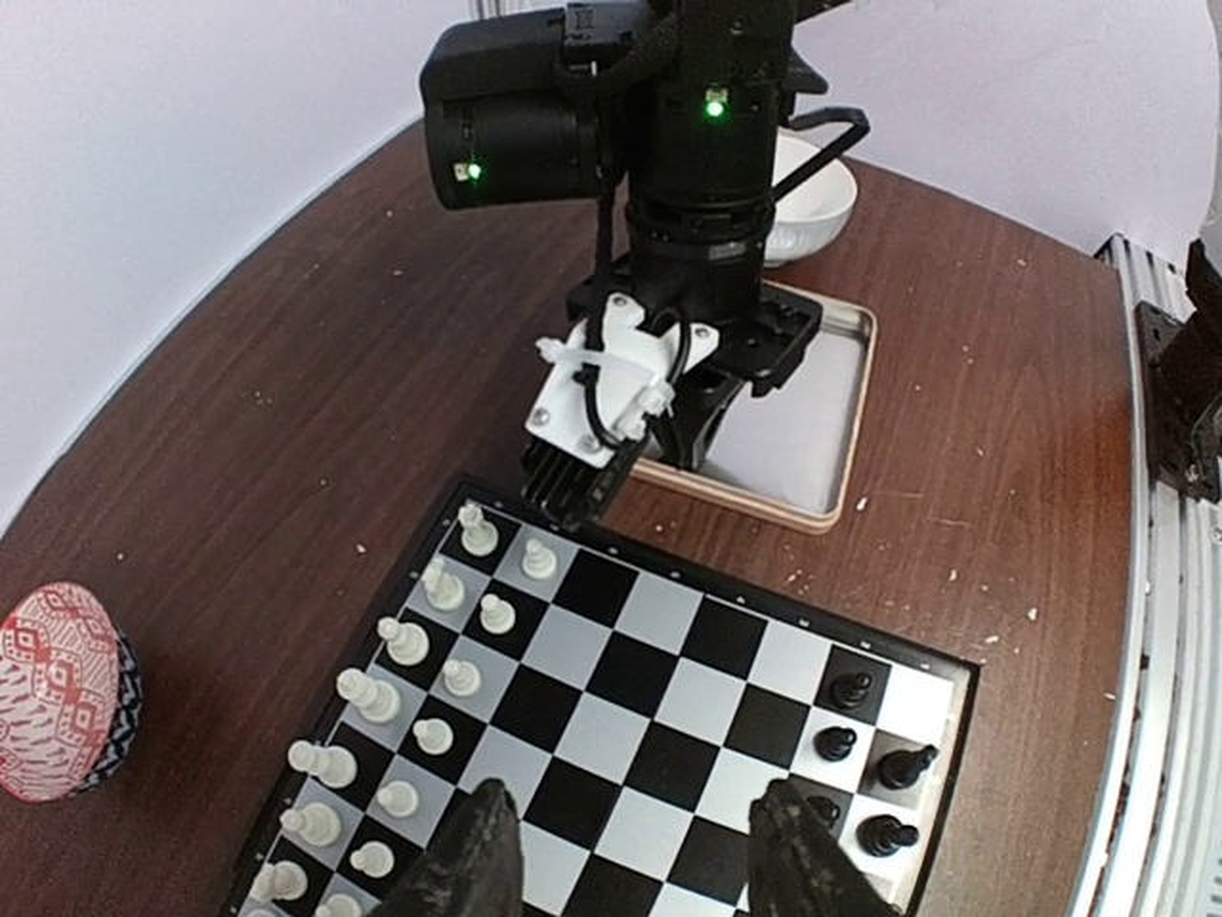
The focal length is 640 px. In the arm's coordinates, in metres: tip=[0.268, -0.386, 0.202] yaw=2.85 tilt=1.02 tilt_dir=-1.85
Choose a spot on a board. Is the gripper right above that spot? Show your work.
Board: pixel (655, 686)
Going straight down, the gripper lands at: (644, 841)
Error right in the picture ≈ 0.006 m
Error up in the picture ≈ 0.068 m
Picture right, in the arm's axes = (cos(yaw), sin(yaw)) = (cos(2.85), sin(2.85)) = (-0.958, 0.287)
Picture up, in the arm's axes = (-sin(yaw), cos(yaw)) = (-0.287, -0.958)
Move = error right × picture right + error up × picture up = 0.006 × (-0.958, 0.287) + 0.068 × (-0.287, -0.958) = (-0.025, -0.063) m
New position = tip + move = (0.268, -0.386) + (-0.025, -0.063) = (0.243, -0.449) m
Distance to move = √((-0.025)² + (-0.063)²) = 0.068 m
Lined up (within 0.02 m)? 0.068 ≥ 0.02, so no
